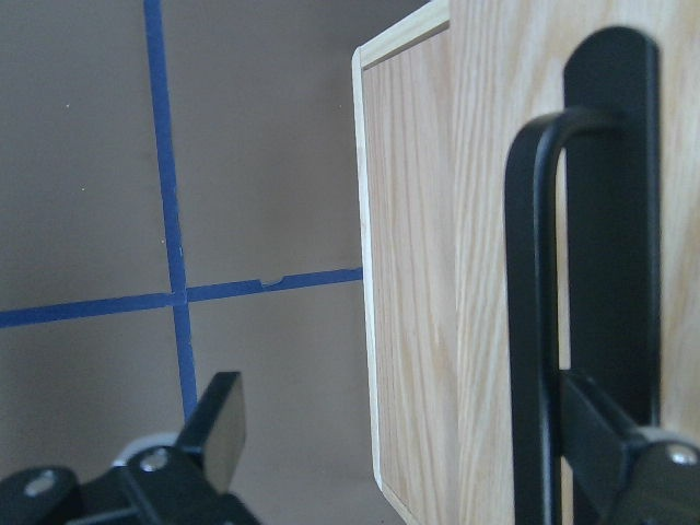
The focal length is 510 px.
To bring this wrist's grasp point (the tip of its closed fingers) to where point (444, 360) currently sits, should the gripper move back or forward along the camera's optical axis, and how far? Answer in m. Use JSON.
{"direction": "forward", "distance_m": 0.133}

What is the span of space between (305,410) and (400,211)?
0.565 feet

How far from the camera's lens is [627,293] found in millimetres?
150

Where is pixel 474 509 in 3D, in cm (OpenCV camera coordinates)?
(6.1, 13.3, 27.3)

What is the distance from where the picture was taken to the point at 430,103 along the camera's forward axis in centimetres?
27.5

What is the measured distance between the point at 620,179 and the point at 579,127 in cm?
2.1

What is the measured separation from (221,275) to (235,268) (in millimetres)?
10

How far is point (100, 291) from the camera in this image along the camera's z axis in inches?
12.63

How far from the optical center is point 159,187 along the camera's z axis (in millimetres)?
326

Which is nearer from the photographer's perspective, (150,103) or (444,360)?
(444,360)

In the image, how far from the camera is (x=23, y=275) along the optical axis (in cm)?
30.3

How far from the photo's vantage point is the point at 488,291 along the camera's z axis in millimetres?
236

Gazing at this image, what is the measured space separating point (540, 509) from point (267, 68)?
303 millimetres

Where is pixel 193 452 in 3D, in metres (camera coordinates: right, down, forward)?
(-0.035, 0.040, 0.108)

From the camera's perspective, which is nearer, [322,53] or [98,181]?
[98,181]

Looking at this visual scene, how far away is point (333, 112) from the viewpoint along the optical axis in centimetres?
36.3

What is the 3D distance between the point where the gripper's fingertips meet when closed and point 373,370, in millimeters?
238

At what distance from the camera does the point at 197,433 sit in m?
0.112

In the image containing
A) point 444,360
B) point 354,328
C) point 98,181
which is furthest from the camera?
point 354,328

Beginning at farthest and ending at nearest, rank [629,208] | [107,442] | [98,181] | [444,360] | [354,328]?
[354,328]
[107,442]
[98,181]
[444,360]
[629,208]

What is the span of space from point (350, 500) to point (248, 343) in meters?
0.161

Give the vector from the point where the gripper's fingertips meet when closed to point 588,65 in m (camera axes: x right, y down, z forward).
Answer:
(0.061, -0.100, 0.002)

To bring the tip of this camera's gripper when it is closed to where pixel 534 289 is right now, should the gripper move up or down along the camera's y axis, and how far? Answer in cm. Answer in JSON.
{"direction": "up", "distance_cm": 3.1}

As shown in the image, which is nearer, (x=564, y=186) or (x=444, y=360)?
(x=564, y=186)

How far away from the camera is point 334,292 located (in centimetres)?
38.3

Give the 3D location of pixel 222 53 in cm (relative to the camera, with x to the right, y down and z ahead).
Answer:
(-8.8, -13.4, 32.9)

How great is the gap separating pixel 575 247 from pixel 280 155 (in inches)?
9.31
